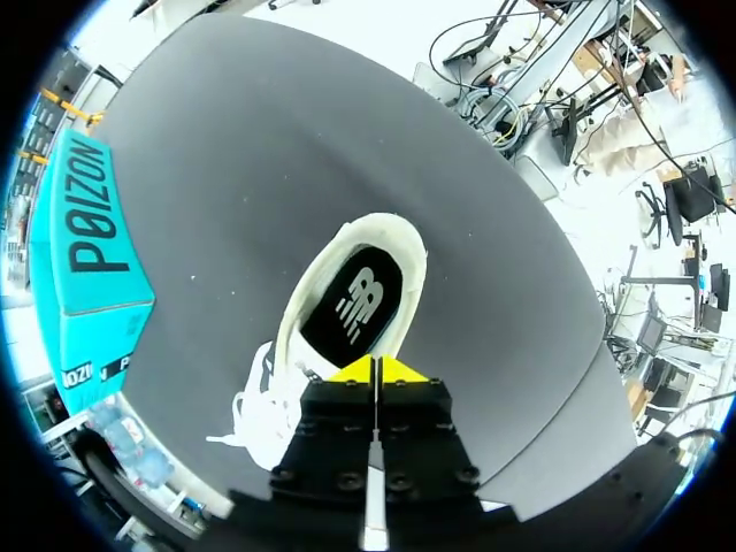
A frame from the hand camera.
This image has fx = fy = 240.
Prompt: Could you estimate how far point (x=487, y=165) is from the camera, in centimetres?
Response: 24 centimeters.

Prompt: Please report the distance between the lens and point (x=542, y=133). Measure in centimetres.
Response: 70 centimeters.

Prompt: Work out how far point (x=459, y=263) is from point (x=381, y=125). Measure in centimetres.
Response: 17 centimeters.

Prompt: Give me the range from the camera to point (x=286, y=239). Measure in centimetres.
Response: 23 centimeters.

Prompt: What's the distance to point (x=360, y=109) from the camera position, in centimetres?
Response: 23 centimeters.

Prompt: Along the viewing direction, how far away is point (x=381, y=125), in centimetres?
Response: 23 centimeters.

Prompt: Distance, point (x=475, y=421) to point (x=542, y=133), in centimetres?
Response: 105 centimeters.

